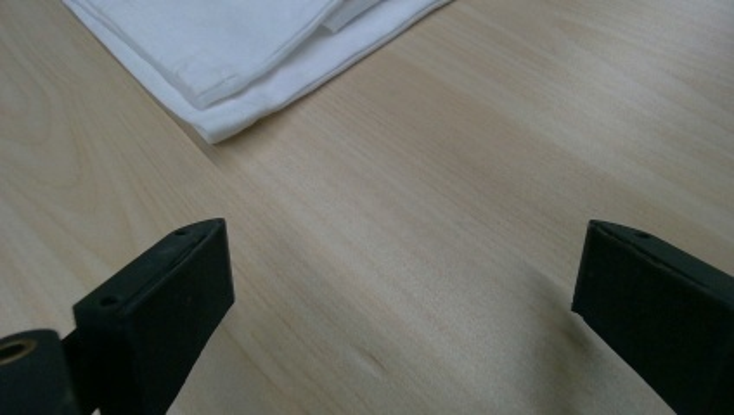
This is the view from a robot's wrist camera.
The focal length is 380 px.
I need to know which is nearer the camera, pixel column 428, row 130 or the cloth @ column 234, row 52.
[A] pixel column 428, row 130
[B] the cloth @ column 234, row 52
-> [A]
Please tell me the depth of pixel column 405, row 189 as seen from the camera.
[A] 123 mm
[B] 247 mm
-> [A]
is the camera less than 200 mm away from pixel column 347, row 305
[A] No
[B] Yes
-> [B]
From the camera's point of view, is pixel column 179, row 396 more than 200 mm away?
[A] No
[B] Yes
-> [A]
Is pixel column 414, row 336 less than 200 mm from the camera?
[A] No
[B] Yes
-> [B]
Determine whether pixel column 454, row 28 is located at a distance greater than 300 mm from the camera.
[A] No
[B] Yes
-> [A]
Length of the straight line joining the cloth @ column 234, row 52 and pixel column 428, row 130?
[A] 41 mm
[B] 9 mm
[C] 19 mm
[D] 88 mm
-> [D]
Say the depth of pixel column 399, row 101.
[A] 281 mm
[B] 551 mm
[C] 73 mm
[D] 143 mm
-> [D]
